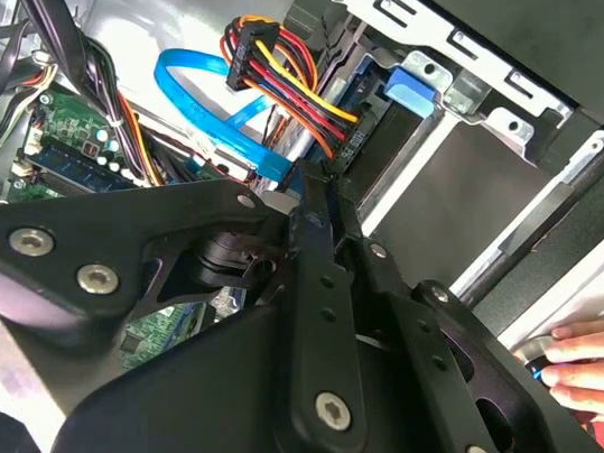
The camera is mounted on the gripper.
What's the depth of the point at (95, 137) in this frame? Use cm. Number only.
30.0
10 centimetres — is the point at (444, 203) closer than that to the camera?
no
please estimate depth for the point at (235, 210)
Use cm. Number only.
10.8
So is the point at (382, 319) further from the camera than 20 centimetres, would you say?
no
